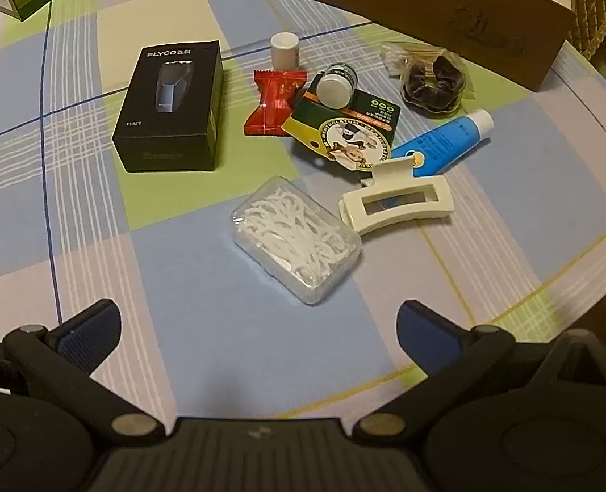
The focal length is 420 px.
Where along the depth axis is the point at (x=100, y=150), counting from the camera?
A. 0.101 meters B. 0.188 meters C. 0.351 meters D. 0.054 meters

C.

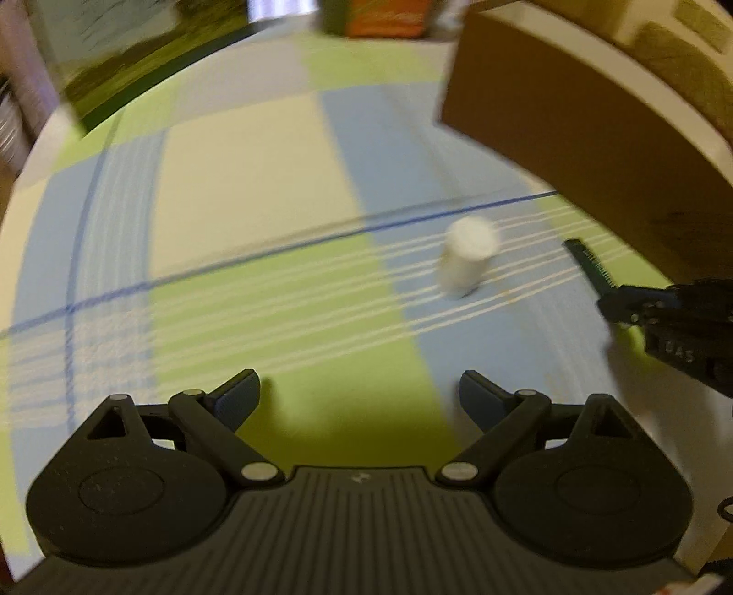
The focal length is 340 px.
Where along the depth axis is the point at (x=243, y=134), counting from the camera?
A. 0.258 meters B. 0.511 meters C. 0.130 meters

A.

